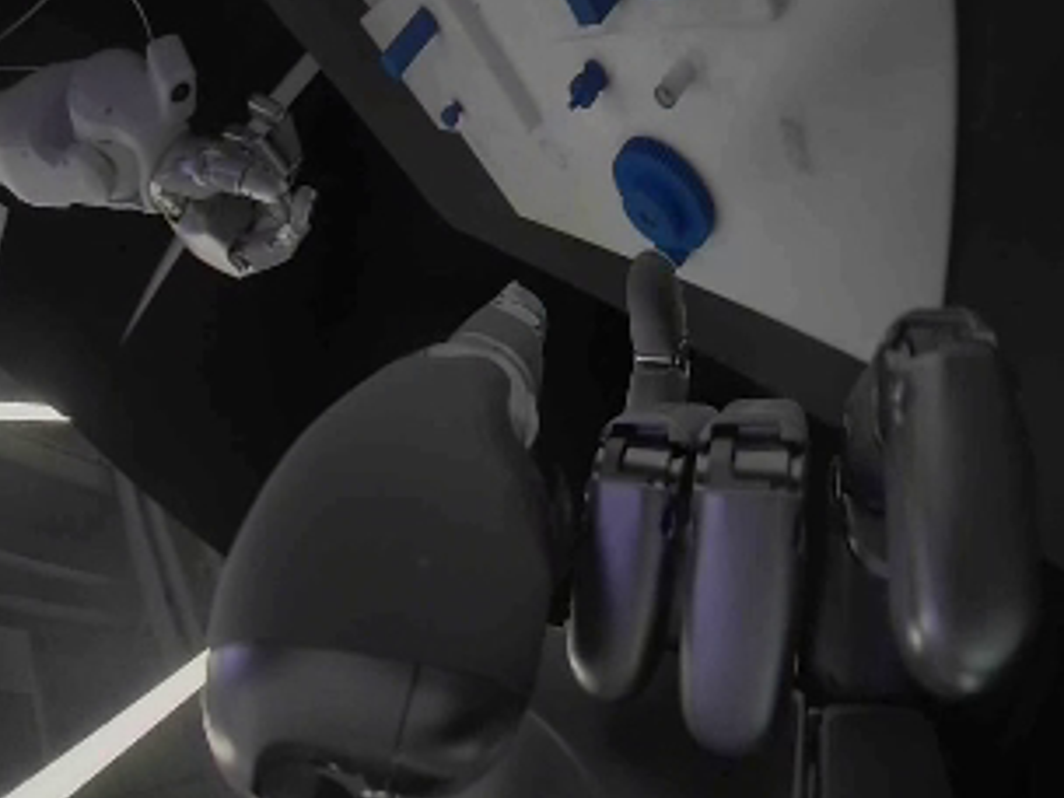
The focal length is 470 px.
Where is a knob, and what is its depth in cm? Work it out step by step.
Position in the image: (659, 194)
Endpoints: (620, 154), (706, 241)
Apparent size = √((706 - 620)² + (241 - 154)²) = 122 px
Actual size ≈ 5.4 cm
Distance from the camera = focal length × actual size / apparent size = 470 × 5.4 / 122 = 20.8 cm
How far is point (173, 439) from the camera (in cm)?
105.5
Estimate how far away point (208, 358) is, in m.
1.098
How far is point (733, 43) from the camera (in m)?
0.141
